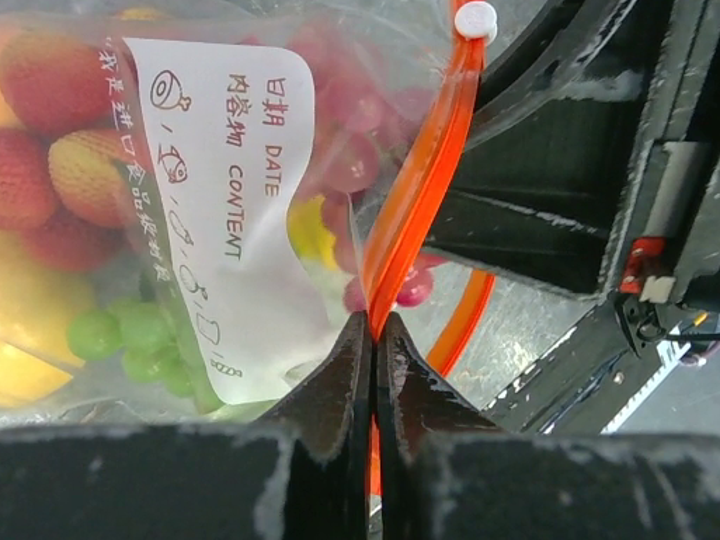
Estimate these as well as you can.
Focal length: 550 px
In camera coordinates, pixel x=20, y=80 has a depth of 20.6 cm.
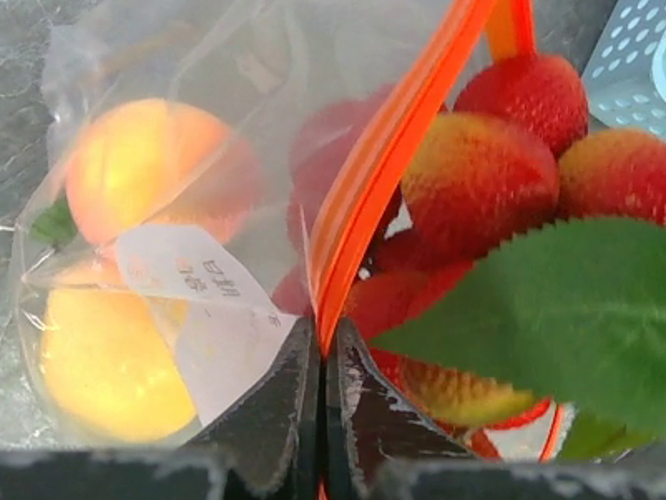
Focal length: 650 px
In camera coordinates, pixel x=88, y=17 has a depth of 33.5 cm.
